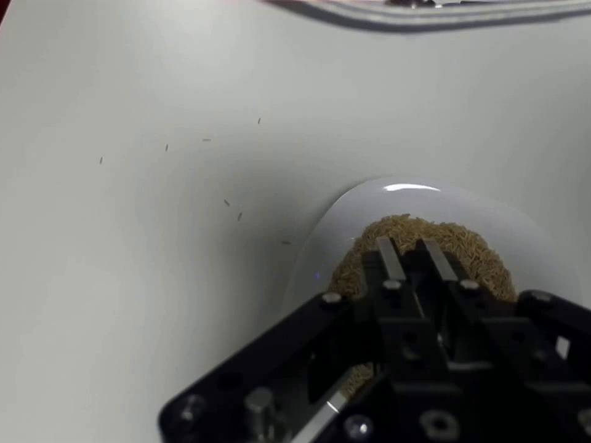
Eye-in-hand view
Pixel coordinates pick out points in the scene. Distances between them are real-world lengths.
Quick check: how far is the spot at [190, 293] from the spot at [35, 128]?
24.9 cm
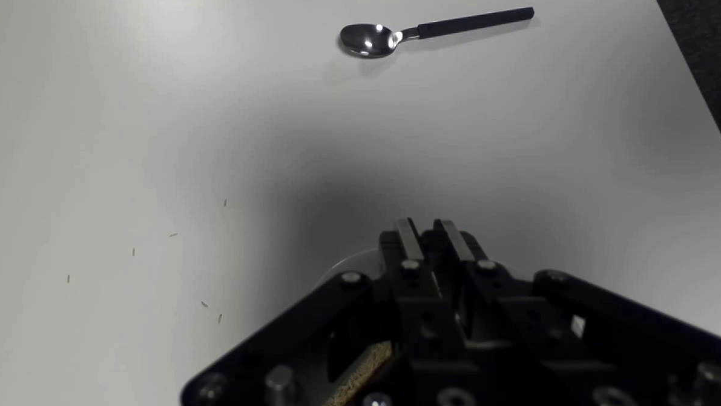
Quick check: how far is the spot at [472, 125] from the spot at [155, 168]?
30.7 cm
